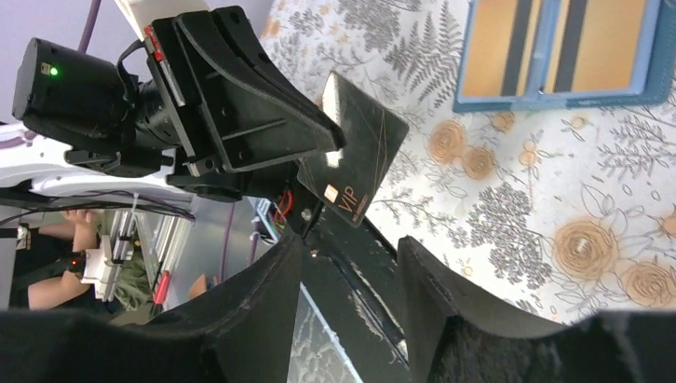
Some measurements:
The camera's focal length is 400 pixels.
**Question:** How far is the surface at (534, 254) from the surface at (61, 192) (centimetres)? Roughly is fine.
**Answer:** About 61 centimetres.

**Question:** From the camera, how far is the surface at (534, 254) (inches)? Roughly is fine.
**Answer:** About 11 inches.

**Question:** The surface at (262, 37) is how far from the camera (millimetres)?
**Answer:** About 697 millimetres.

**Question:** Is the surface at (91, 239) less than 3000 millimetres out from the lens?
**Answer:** Yes.

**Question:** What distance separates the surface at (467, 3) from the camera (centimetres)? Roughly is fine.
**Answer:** About 36 centimetres.

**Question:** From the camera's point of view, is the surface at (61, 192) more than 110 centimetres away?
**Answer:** No.

